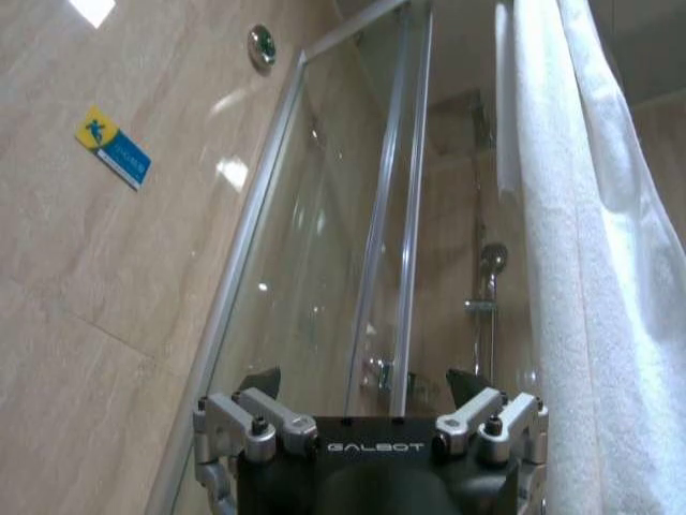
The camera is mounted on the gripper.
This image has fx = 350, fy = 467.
Q: How much extra distance from the camera does pixel (x=288, y=138) have compared with pixel (x=568, y=407)? Reply in plain English.
A: Pixel (x=288, y=138) sits deeper in the scene than pixel (x=568, y=407), by 63.0 cm.
Q: is pixel (x=363, y=408) nearer to camera compared to pixel (x=604, y=388)
Write 1 for yes and 0 for no.
A: 0
Q: Distance of pixel (x=569, y=469) from the lens? Reply in plain English.
A: Pixel (x=569, y=469) sits 36.3 cm from the camera.
Q: depth of pixel (x=238, y=254)
Reply in plain English.
A: The distance from the camera to pixel (x=238, y=254) comes out to 84.7 cm.
